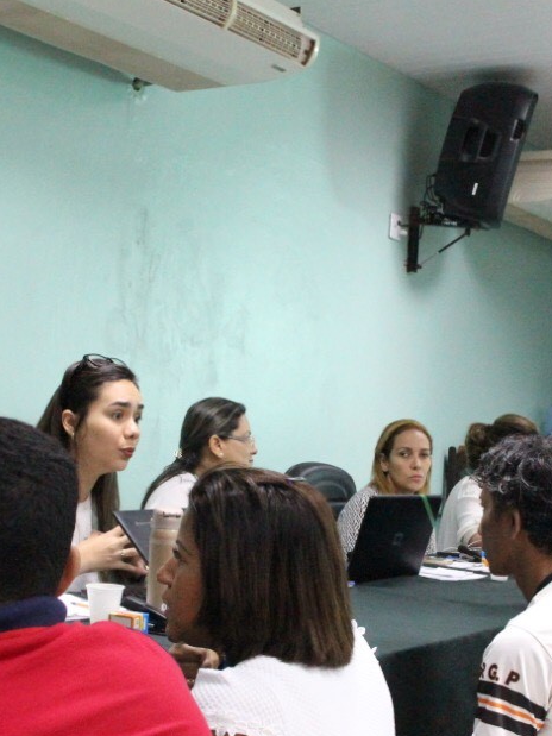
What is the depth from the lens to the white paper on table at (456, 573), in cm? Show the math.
Edge pixels: (418, 572), (486, 575)
Real span across the view ≈ 19.8 cm
Span in the image = √((486 − 418)² + (575 − 572)²) = 68 px
Focal length ≈ 1150 px
Distance from the camera = focal length × real span / span in the image = 1150 × 19.8 / 68 = 334.9 cm
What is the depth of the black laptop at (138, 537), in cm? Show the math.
Edge pixels: (148, 509), (148, 564)
Real span across the view ≈ 11.3 cm
Span in the image = 564 − 509 = 55 px
Distance from the camera = focal length × real span / span in the image = 1150 × 11.3 / 55 = 236.3 cm
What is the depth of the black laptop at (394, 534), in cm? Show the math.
Edge pixels: (349, 579), (441, 498)
Real span across the view ≈ 33.1 cm
Span in the image = √((441 − 349)² + (579 − 498)²) = 123 px
Distance from the camera = focal length × real span / span in the image = 1150 × 33.1 / 123 = 309.5 cm
